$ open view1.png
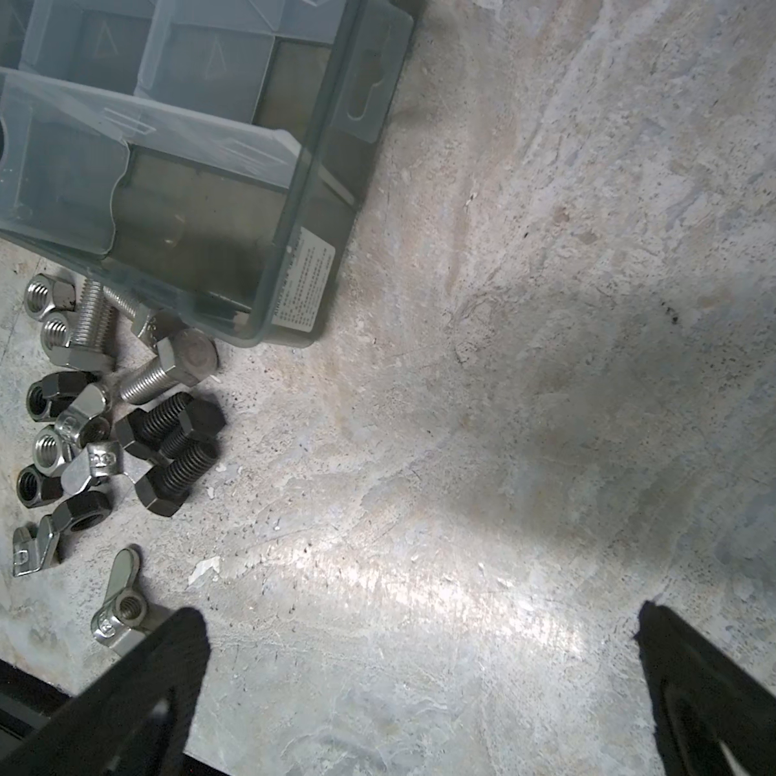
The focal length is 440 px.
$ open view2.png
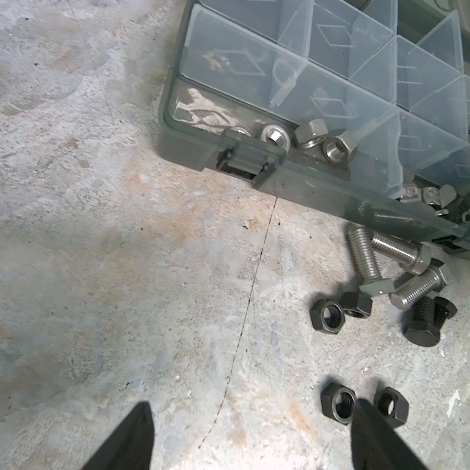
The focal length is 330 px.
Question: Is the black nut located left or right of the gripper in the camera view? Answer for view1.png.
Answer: left

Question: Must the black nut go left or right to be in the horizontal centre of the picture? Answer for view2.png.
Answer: left

